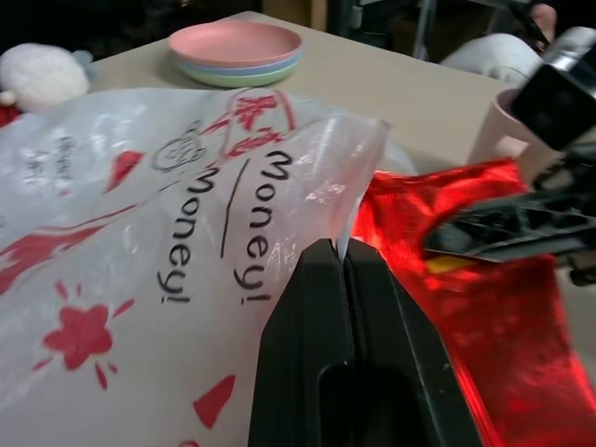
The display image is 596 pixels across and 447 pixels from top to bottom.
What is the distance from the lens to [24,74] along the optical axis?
386 mm

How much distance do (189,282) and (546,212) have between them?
123 mm

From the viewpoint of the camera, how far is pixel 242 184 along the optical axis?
0.119 meters

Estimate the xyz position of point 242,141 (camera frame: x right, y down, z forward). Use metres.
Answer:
(-0.021, -0.031, 0.139)

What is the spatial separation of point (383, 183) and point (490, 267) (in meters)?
0.049

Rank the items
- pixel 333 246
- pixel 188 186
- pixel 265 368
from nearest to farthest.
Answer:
pixel 265 368
pixel 333 246
pixel 188 186

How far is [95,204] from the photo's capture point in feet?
0.527

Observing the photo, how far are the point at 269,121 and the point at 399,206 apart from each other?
0.191 feet

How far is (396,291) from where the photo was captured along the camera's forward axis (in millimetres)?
70

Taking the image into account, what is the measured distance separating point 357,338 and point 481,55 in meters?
0.696

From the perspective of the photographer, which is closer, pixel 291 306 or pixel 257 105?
pixel 291 306

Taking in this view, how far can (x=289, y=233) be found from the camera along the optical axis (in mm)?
108

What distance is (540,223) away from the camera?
0.126 meters

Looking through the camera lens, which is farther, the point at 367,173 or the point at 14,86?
the point at 14,86

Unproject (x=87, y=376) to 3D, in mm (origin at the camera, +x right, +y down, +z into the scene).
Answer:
(-61, 45, 106)

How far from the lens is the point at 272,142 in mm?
127

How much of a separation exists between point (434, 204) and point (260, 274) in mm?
74

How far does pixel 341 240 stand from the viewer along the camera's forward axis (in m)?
0.088

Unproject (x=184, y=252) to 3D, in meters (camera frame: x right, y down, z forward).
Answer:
(-0.036, 0.009, 0.117)

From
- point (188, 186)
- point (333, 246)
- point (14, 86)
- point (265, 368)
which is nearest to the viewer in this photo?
point (265, 368)

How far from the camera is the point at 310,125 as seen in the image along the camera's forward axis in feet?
0.419

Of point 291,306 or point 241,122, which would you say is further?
point 241,122

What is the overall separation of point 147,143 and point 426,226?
13.3 cm
